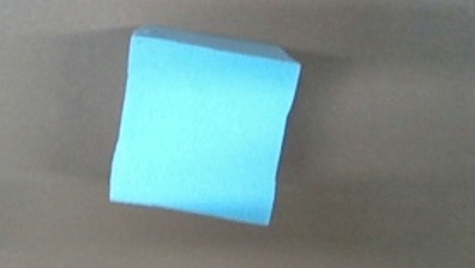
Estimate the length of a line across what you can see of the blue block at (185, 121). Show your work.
Actual size ~ 5.7 cm
Opposite edges: (123, 112), (282, 137)
Apparent size = sqrt((282 - 123)**2 + (137 - 112)**2) = 161 px
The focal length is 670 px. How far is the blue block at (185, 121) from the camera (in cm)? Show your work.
Depth = focal length * actual size / apparent size = 670 * 5.7 / 161 = 23.7 cm
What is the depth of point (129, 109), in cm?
23.2
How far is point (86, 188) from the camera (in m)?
0.300
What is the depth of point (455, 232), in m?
0.305
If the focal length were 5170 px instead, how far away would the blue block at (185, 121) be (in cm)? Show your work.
Depth = focal length * actual size / apparent size = 5170 * 5.7 / 161 = 183.0 cm
